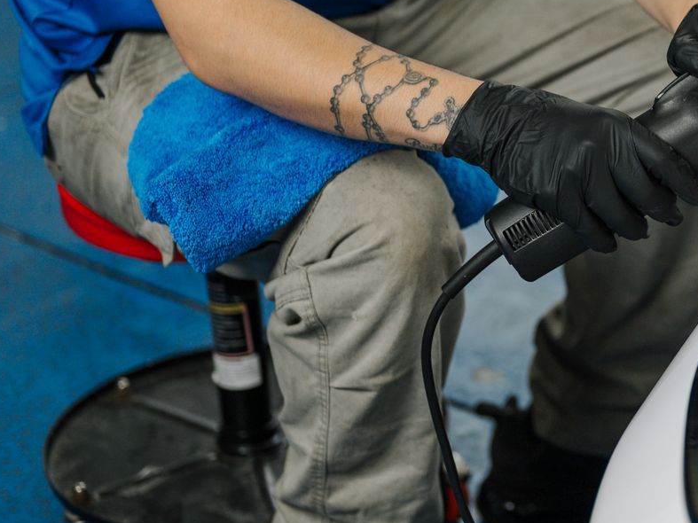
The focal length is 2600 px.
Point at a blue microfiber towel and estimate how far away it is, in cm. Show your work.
Position in the image: (248, 172)
Opposite edges: (126, 161), (498, 189)
Size in pixels = sqrt((498 - 126)**2 + (189 - 161)**2) = 373 px
True size ~ 35.3 cm
Depth = focal length * true size / size in pixels = 2600 * 35.3 / 373 = 246.1 cm
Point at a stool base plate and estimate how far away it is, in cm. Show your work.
Position in the image: (160, 461)
Opposite edges: (59, 418), (272, 507)
Size in pixels = sqrt((272 - 59)**2 + (507 - 418)**2) = 231 px
True size ~ 25.6 cm
Depth = focal length * true size / size in pixels = 2600 * 25.6 / 231 = 288.1 cm
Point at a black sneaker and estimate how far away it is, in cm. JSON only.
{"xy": [535, 478], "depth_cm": 285.2}
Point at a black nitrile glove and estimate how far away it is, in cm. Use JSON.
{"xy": [574, 161], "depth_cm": 226.4}
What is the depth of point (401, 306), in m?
2.447
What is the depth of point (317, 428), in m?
2.505
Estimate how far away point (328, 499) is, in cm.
254.3
